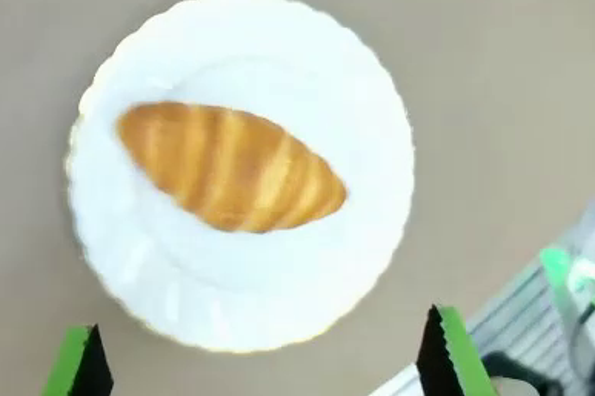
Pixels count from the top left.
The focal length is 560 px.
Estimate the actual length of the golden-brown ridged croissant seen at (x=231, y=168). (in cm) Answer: 12.8 centimeters
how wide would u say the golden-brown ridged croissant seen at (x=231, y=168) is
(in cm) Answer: 6.6 centimeters
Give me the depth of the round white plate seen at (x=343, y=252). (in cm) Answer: 36.2 centimeters
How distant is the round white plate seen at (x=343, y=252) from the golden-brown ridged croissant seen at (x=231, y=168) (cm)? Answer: 10.9 centimeters
